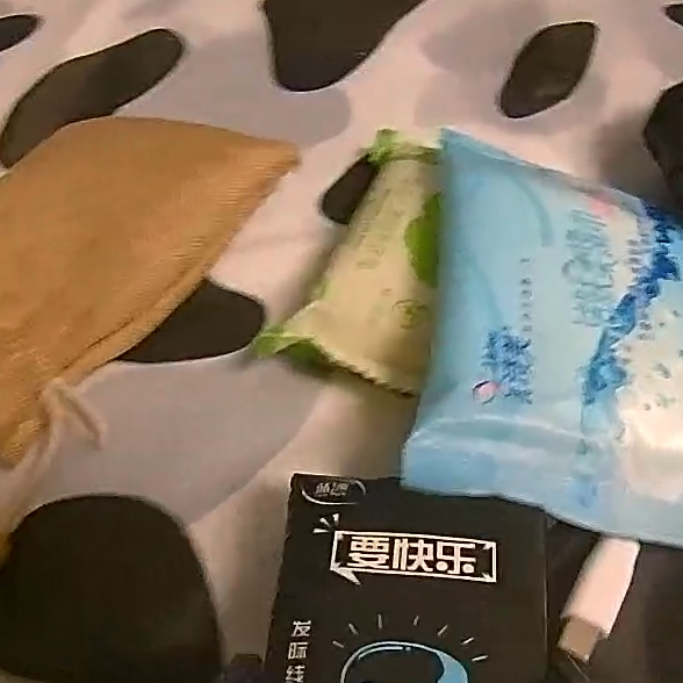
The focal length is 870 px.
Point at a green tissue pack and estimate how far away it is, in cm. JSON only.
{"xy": [373, 286], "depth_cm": 21.3}
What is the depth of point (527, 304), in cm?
19.1
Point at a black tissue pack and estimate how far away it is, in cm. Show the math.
Pixel: (415, 656)
Endpoints: (269, 641), (548, 670)
Size in the image = √((548 - 269)² + (670 - 641)²) = 281 px
Physical size ≈ 4.2 cm
Depth = focal length · physical size / size in the image = 870 · 4.2 / 281 = 13.0 cm
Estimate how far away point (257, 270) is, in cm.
24.7
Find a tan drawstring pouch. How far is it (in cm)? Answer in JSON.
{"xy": [65, 286], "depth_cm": 21.9}
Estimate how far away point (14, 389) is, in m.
0.20
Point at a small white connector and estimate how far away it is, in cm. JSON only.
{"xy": [594, 610], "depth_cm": 17.5}
